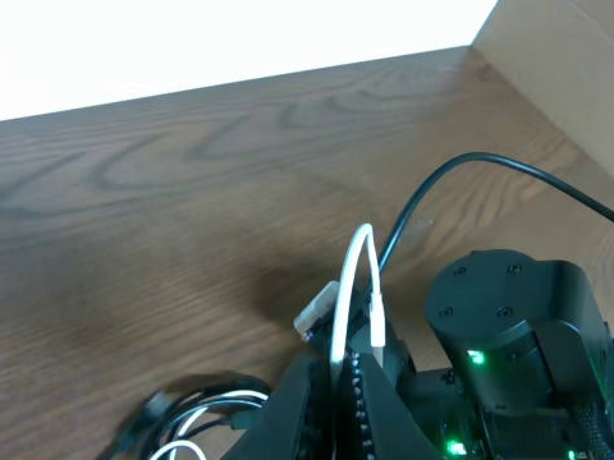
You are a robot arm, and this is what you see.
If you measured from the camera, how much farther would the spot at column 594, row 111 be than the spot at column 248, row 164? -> 23.3 cm
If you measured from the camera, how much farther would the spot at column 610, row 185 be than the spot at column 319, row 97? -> 11.5 cm
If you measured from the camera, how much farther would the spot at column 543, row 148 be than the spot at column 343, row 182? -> 20.0 cm
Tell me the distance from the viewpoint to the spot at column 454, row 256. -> 51.4 cm
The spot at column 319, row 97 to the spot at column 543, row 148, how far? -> 43.2 cm
